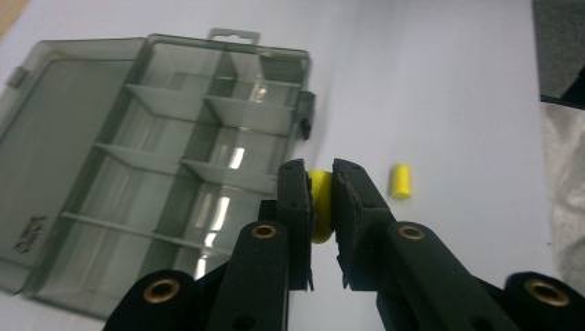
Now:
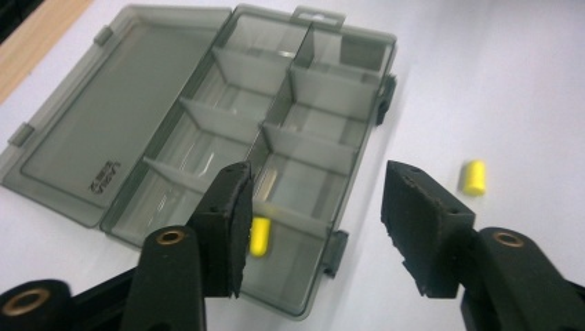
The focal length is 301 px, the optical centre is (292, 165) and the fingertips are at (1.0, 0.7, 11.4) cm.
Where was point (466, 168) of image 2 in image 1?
[393, 173]
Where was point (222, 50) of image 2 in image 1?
[137, 85]
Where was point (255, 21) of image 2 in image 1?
[172, 47]
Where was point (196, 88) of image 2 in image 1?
[116, 129]
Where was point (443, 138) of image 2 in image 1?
[370, 144]
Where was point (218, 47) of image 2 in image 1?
[133, 83]
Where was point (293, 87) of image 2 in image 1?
[216, 113]
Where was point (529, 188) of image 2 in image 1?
[451, 186]
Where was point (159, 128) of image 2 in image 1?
[79, 177]
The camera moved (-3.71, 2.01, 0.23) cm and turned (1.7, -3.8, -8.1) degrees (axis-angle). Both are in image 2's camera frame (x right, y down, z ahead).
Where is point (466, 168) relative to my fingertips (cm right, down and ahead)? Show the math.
In image 1: (393, 173)
Lens distortion: small
With the camera's turn undone = (393, 173) rotated by (-1.7, 3.8, 8.1) degrees = (413, 198)
Shift in x = 413 - 466 = -53 px
Pixels from centre = 413 - 292 = 121 px
Depth = (focal length * move right - pixels from centre * move ahead) / shift = (301 * (-3.71) - 121 * 0.23) / (-53) = (-1116.71 - 27.83) / (-53) = -1144.54 / (-53) = 21.6 cm
Right of the camera = (x - centre x) * depth / focal length = (466 - 292) * 21.6 / 301 = 12.5 cm
Down from the camera = (y - centre y) * depth / focal length = (168 - 165) * 21.6 / 301 = 0.2 cm
Offset = (right, down, depth) - fingertips = (12.5, 0.2, 21.6) - (1.0, 0.7, 11.4) = (11.5, -0.5, 10.2) cm
Would the fingertips close on that exact spot? no
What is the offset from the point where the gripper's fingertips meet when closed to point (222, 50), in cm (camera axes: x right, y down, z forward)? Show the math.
In image 1: (137, 85)
Lens distortion: small
With the camera's turn undone = (137, 85) rotated by (-1.7, 3.8, 8.1) degrees = (174, 78)
Shift in x = 174 - 222 = -48 px
Pixels from centre = 174 - 292 = -118 px
Depth = (focal length * move right - pixels from centre * move ahead) / shift = (301 * (-3.71) - (-118) * 0.23) / (-48) = (-1116.71 - (-27.14)) / (-48) = -1089.57 / (-48) = 22.7 cm
Right of the camera = (x - centre x) * depth / focal length = (222 - 292) * 22.7 / 301 = -5.3 cm
Down from the camera = (y - centre y) * depth / focal length = (50 - 165) * 22.7 / 301 = -8.7 cm
Offset = (right, down, depth) - fingertips = (-5.3, -8.7, 22.7) - (1.0, 0.7, 11.4) = (-6.3, -9.4, 11.3) cm
Would the fingertips close on that exact spot? no
